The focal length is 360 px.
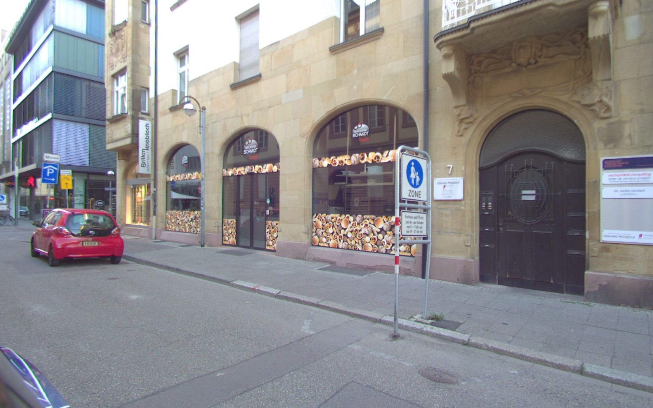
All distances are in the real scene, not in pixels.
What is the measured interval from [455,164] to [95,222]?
962cm

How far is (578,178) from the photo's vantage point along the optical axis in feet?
18.7

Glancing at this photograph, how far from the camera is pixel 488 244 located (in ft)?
21.5

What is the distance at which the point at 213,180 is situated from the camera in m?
11.8

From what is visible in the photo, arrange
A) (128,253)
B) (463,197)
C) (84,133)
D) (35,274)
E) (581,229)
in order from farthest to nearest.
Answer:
(84,133) → (128,253) → (35,274) → (463,197) → (581,229)

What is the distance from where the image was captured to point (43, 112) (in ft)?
88.5

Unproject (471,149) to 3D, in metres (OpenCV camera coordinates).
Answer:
(2.61, -0.95, 6.51)

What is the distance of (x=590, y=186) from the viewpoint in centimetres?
548

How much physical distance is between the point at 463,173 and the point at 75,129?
2906cm

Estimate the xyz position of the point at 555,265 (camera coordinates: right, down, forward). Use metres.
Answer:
(3.75, 0.98, 5.97)

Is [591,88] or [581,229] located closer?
[591,88]

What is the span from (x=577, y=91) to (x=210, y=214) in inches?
404

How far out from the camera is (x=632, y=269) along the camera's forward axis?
5081mm

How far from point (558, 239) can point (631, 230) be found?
0.96m

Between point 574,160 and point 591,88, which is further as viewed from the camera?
point 574,160

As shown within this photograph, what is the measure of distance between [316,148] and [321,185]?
96 centimetres

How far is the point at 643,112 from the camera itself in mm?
4987

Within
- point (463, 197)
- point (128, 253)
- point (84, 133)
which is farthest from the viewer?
point (84, 133)

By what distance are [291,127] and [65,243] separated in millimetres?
6294

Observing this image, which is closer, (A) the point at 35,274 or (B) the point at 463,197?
(B) the point at 463,197

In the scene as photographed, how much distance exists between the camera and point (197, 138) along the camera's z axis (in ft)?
41.1

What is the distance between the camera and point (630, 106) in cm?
511

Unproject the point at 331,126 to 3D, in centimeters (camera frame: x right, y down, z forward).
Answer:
(14, -223, 1052)
